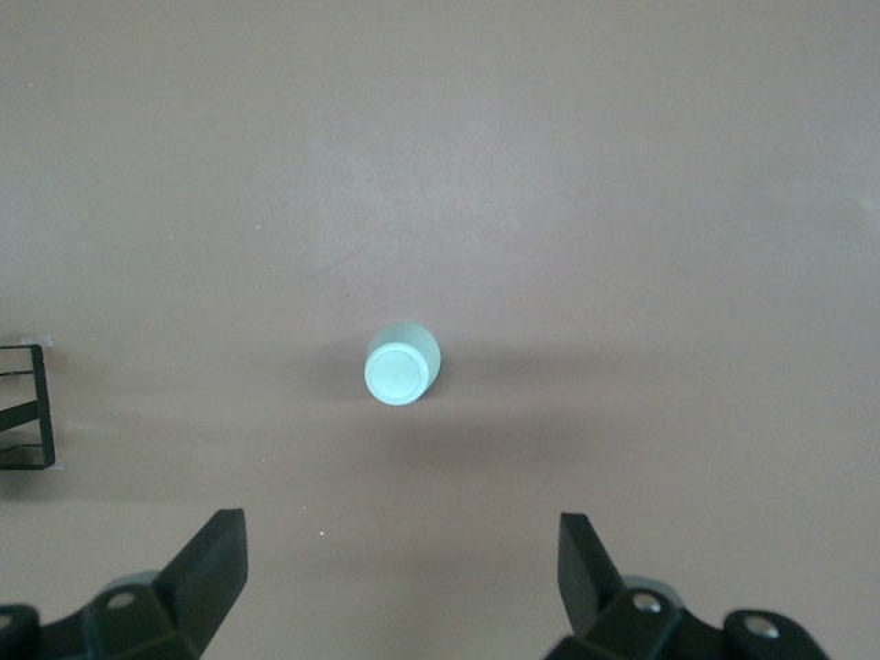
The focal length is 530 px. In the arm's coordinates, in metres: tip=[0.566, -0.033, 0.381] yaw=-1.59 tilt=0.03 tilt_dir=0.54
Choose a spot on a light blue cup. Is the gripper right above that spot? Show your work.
Light blue cup: at (402, 370)
Going straight down, the gripper lands at: (434, 363)
Offset right in the picture ~ -0.027 m
Offset up in the picture ~ -0.002 m
Picture right, in the arm's axes = (cos(yaw), sin(yaw)) = (cos(-1.59), sin(-1.59)) = (-0.019, -1.000)
Picture up, in the arm's axes = (-sin(yaw), cos(yaw)) = (1.000, -0.019)
Move = offset right * picture right + offset up * picture up = -0.027 * (-0.019, -1.000) + (-0.002) * (1.000, -0.019) = (-0.001, 0.027) m
New position = tip + move = (0.566, -0.033) + (-0.001, 0.027) = (0.565, -0.006) m
Distance to move = sqrt((-0.001)**2 + 0.027**2) = 0.027 m
Lined up (within 0.02 m)? 0.027 >= 0.02, so no
